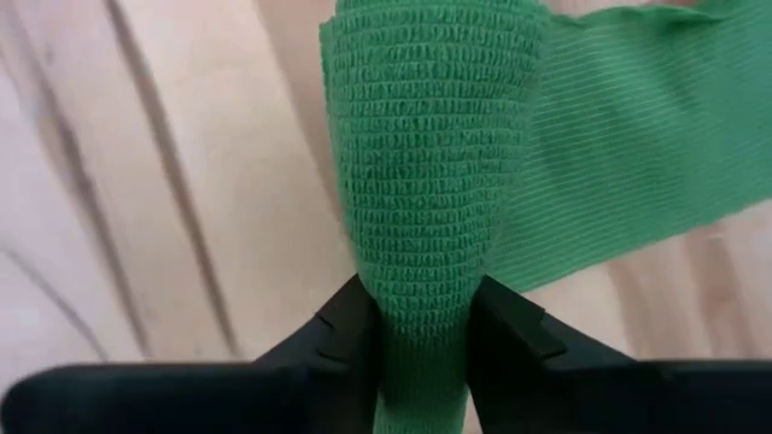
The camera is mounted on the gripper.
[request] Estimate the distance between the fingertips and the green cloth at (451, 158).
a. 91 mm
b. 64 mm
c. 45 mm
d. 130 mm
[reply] c
